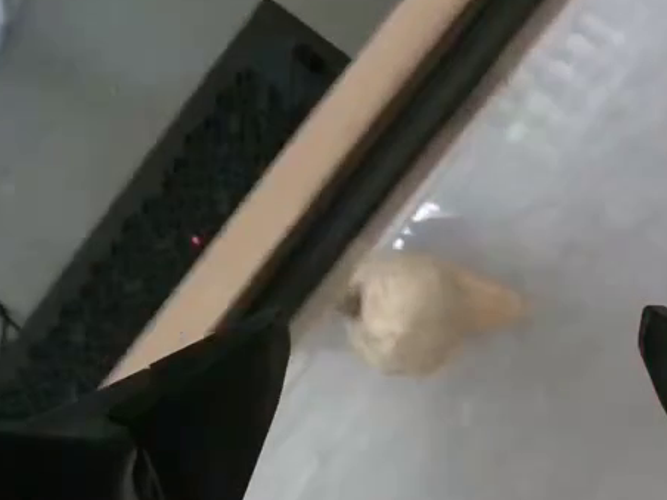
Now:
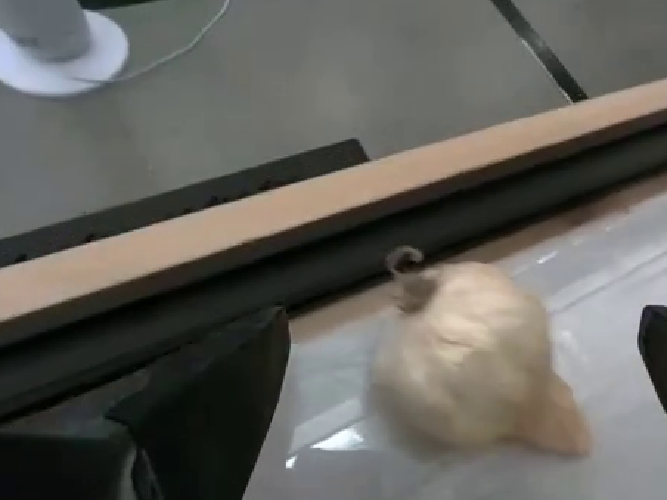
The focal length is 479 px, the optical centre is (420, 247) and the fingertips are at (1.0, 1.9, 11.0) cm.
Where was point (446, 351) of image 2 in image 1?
[381, 345]
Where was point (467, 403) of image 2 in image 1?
[410, 361]
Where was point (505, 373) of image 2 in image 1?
[424, 337]
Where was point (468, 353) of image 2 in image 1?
[394, 340]
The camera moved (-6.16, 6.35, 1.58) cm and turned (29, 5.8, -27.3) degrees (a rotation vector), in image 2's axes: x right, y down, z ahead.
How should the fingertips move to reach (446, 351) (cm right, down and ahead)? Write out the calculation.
In image 1: (381, 345)
Lens distortion: small
Corrected for the turn = (381, 345) rotated by (-29, -5.8, 27.3) degrees = (194, 595)
Parallax in x = 194 - 446 = -252 px
Pixels from centre = 194 - 420 = -226 px
Depth = (focal length * move right - pixels from centre * move ahead) / parallax = (479 * (-6.16) - (-226) * 1.58) / (-252) = (-2950.64 - (-357.08)) / (-252) = -2593.56 / (-252) = 10.3 cm
Right of the camera = (x - centre x) * depth / focal length = (446 - 420) * 10.3 / 479 = 0.6 cm
Down from the camera = (y - centre y) * depth / focal length = (351 - 247) * 10.3 / 479 = 2.2 cm
From the fingertips = (right, down, depth) - fingertips = (0.6, 2.2, 10.3) - (1.0, 1.9, 11.0) = (-0.4, 0.3, -0.7) cm
Would the fingertips close on that exact spot? yes
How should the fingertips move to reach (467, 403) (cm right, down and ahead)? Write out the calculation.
In image 1: (410, 361)
Lens distortion: small
Corrected for the turn = (410, 361) rotated by (-29, -5.8, 27.3) degrees = (214, 637)
Parallax in x = 214 - 467 = -253 px
Pixels from centre = 214 - 420 = -206 px
Depth = (focal length * move right - pixels from centre * move ahead) / parallax = (479 * (-6.16) - (-206) * 1.58) / (-253) = (-2950.64 - (-325.48)) / (-253) = -2625.16 / (-253) = 10.4 cm
Right of the camera = (x - centre x) * depth / focal length = (467 - 420) * 10.4 / 479 = 1.0 cm
Down from the camera = (y - centre y) * depth / focal length = (403 - 247) * 10.4 / 479 = 3.4 cm
From the fingertips = (right, down, depth) - fingertips = (1.0, 3.4, 10.4) - (1.0, 1.9, 11.0) = (0.0, 1.5, -0.6) cm
Would the fingertips close on that exact spot? maybe
